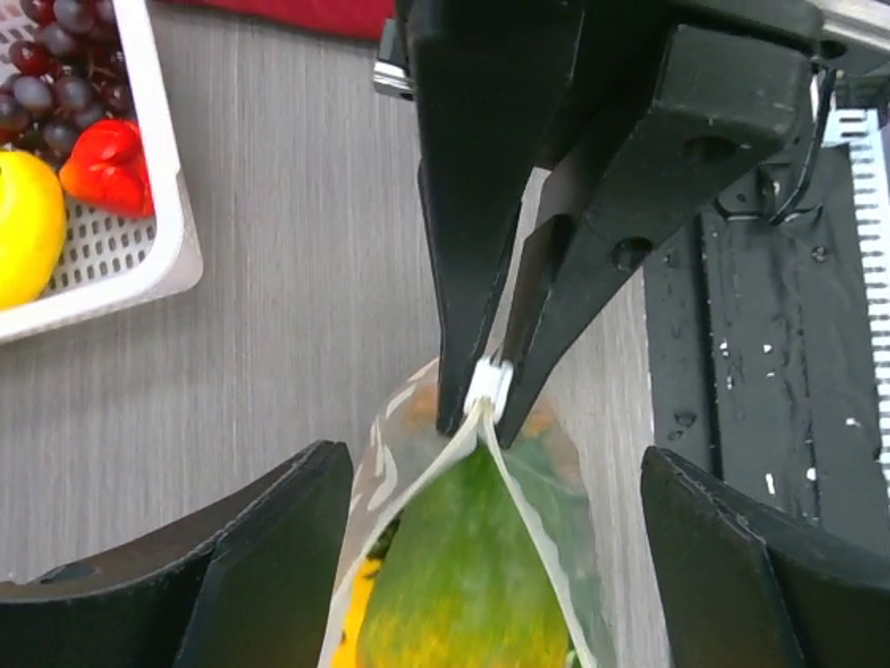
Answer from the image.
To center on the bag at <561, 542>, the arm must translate right.
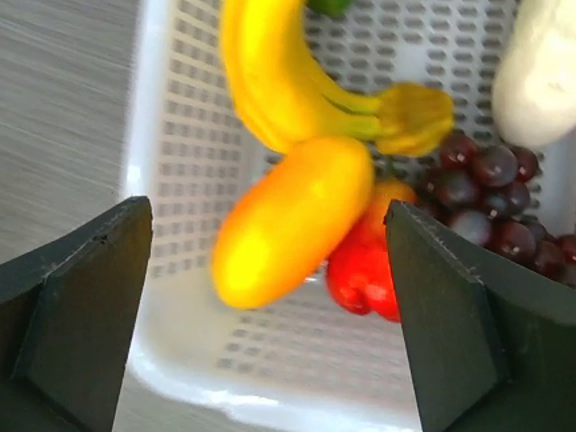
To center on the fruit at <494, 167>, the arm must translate right.
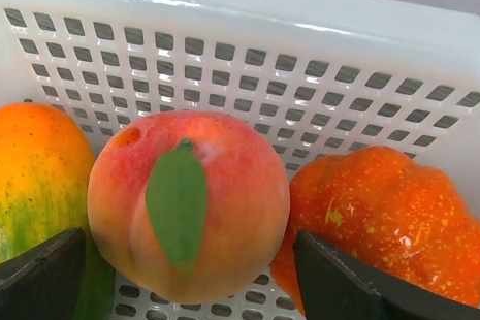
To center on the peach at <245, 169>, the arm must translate right.
